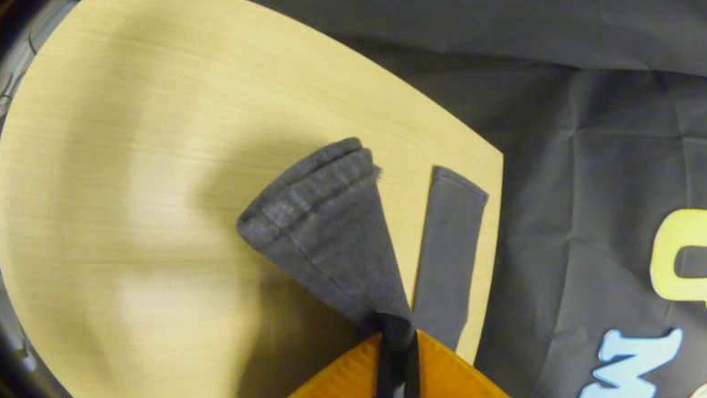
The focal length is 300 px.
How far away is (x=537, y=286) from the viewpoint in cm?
76.1

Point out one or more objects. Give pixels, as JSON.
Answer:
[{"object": "counter", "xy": [119, 171]}]

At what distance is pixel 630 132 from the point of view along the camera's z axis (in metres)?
0.628

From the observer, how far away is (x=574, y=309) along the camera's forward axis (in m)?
0.658

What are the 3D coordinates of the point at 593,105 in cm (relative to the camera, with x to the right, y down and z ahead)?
(87.1, -41.3, 74.6)

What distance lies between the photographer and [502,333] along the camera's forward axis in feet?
2.611

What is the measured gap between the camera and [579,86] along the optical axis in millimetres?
788

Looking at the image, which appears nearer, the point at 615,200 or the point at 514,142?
the point at 615,200

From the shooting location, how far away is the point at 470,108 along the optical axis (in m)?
1.089

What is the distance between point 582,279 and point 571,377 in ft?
1.364

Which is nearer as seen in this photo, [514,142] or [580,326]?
[580,326]

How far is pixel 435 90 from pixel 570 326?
1.229 metres

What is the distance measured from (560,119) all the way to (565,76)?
24.0 centimetres

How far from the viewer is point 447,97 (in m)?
1.165

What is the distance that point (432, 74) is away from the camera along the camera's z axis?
1207 mm

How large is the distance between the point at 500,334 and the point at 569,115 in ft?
3.105

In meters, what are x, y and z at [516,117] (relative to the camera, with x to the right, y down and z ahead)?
(0.621, -0.370, 0.951)

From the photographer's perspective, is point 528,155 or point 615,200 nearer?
point 615,200
